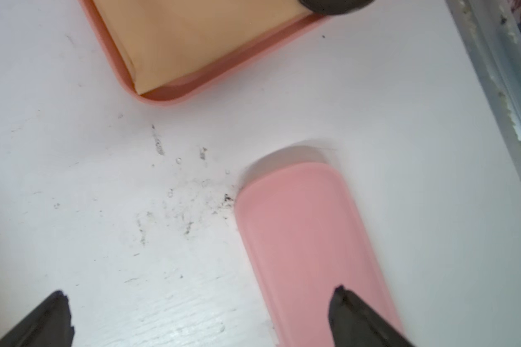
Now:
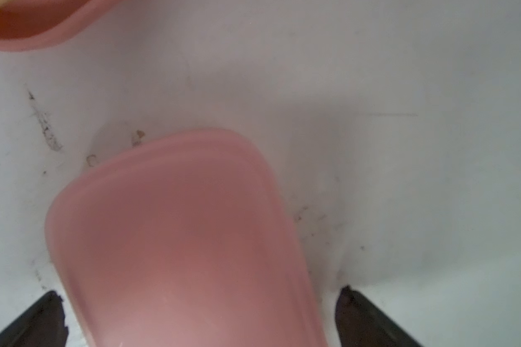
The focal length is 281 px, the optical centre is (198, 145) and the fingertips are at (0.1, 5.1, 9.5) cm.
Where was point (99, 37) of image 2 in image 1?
[193, 102]
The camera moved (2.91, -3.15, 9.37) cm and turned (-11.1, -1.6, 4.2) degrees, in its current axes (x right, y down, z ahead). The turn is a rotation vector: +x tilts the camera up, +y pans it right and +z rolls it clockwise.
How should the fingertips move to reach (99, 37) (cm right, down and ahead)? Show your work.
Match in image 1: (193, 102)
Lens distortion: small
With the camera's turn undone = (193, 102) rotated by (11.1, 1.6, -4.2) degrees = (195, 44)
Shift in x = 195 − 99 = 96 px
Pixels from centre = 195 − 198 = -3 px
Depth = (focal length × move right − pixels from centre × move ahead) / shift = (281 × 2.91 − (-3) × 9.37) / 96 = (817.71 − (-28.11)) / 96 = 845.82 / 96 = 8.8 cm
Right of the camera ≈ -3.1 cm
Down from the camera ≈ -3.2 cm
Offset = (right, down, depth) − fingertips = (-3.1, -3.2, 8.8) − (0.1, 5.1, 9.5) = (-3.2, -8.3, -0.7) cm
Between the fingers? no
